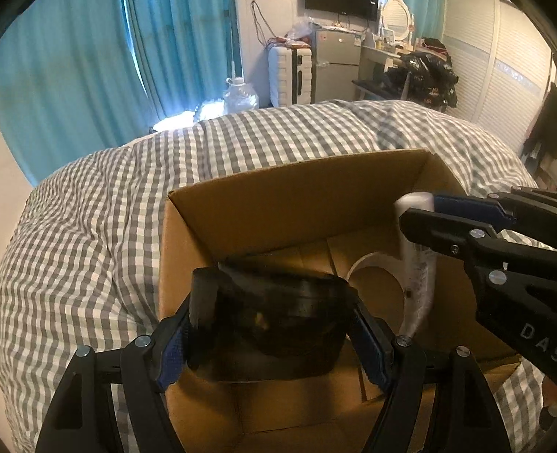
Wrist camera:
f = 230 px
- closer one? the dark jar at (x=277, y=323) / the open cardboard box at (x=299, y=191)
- Looking at the dark jar at (x=277, y=323) and the open cardboard box at (x=299, y=191), the camera sits closer to the dark jar.
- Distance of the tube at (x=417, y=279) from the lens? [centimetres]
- Along the camera's viewing axis, the tube at (x=417, y=279) is 11.5 cm out.
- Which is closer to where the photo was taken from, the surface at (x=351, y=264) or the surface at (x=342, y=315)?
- Of the two, the surface at (x=351, y=264) and the surface at (x=342, y=315), the one nearest the camera is the surface at (x=342, y=315).
